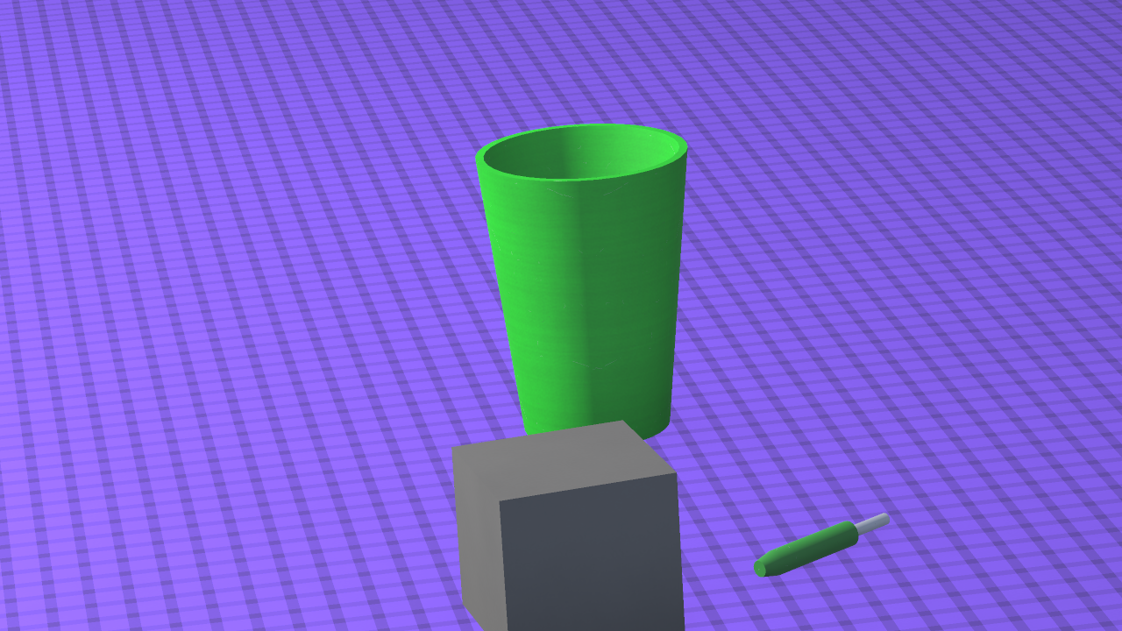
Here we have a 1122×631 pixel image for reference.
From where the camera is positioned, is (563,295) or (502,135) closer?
(563,295)

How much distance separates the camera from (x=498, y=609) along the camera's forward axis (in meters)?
1.267

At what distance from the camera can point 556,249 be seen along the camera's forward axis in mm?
1419

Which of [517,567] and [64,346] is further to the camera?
[64,346]

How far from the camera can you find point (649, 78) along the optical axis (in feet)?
6.400

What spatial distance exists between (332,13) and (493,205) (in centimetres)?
70.5

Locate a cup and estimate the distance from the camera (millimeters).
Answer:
[588,269], 1420 millimeters

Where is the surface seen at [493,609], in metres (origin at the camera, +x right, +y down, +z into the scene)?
(-0.021, 0.093, 1.273)

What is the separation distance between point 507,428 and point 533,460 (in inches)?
7.72

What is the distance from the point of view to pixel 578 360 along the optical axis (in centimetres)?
143.5

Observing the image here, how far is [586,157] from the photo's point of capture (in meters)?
1.478

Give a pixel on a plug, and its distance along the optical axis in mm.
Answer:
(815, 546), 1326 mm

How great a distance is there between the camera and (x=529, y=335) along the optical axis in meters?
1.441

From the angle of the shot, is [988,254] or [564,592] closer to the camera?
[564,592]

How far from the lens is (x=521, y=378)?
4.776 feet

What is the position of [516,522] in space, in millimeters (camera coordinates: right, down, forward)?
(-14, 64, 1250)

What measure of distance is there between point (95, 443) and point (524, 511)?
0.285m

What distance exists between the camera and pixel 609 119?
6.174ft

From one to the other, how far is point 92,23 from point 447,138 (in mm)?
336
